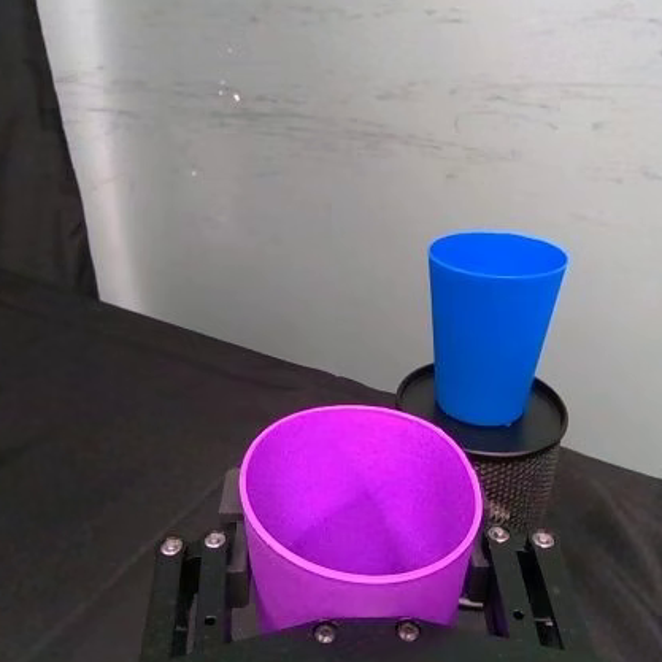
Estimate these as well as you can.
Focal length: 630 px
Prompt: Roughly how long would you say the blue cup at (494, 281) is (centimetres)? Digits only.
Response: 9.6

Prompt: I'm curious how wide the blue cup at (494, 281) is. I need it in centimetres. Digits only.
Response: 5.0

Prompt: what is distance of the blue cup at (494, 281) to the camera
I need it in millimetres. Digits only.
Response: 265

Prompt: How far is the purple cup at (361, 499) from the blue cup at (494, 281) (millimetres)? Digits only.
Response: 137

